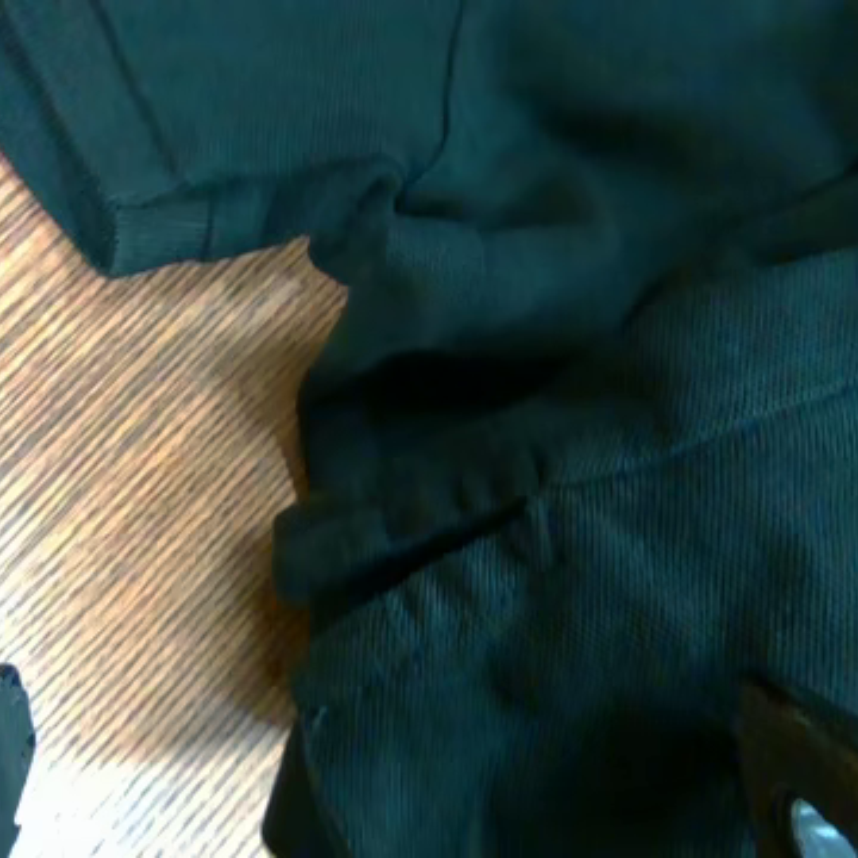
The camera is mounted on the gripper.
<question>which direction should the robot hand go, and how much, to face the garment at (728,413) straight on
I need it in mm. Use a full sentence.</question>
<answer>Getting the TCP in line with the garment at (728,413) takes 45 mm right and 31 mm up.</answer>
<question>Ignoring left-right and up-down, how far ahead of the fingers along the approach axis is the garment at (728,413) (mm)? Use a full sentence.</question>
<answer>The remaining forward travel before the fingers are even with the garment at (728,413) is 20 mm.</answer>
